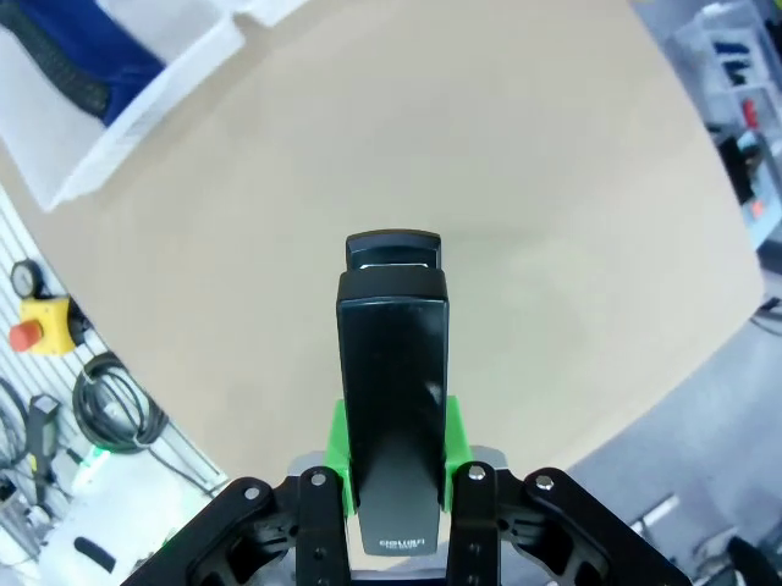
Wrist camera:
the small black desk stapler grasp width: 1 inch.
